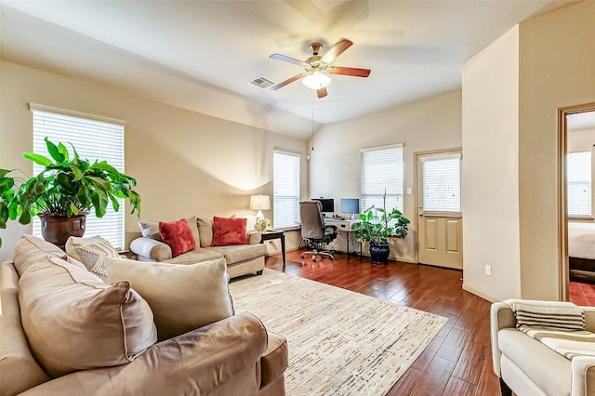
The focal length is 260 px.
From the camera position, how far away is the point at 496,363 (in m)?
1.57

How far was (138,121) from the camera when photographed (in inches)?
150

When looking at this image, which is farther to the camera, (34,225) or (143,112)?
(143,112)

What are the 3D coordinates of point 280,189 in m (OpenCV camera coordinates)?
(-0.39, -0.20, 5.93)

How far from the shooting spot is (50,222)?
2.51m

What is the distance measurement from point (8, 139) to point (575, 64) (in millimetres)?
5774

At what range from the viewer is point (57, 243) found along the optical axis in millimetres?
2539

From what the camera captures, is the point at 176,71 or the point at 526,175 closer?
the point at 526,175

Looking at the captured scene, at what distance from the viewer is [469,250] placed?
344cm

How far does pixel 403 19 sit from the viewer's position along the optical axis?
8.29 feet

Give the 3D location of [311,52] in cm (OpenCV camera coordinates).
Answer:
(17, -175, 312)

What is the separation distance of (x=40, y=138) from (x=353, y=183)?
507 cm

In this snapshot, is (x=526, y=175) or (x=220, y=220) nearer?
(x=526, y=175)

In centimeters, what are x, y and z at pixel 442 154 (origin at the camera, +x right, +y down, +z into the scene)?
(254, -75, 453)

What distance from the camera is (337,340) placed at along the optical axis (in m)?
2.29

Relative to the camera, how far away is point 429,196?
15.5 feet

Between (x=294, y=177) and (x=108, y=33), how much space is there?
4.23 meters

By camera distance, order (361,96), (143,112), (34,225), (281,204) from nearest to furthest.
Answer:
(34,225), (143,112), (361,96), (281,204)

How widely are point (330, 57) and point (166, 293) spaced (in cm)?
259

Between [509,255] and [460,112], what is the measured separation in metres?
2.55

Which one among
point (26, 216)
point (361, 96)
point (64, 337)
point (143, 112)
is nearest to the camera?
point (64, 337)

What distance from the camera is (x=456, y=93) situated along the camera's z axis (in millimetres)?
4336

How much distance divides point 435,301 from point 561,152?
6.53ft
